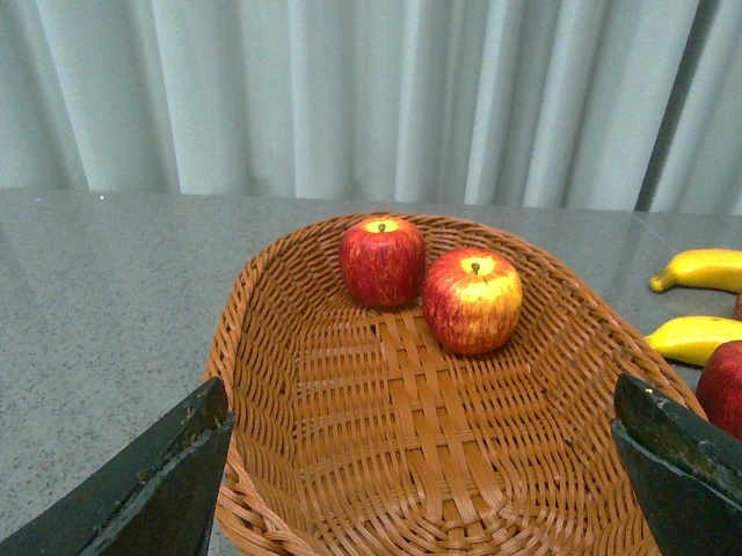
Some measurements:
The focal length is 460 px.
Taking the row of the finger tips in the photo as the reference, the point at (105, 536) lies below it.
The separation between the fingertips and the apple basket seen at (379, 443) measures 174 mm.
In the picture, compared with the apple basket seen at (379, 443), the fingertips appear higher.
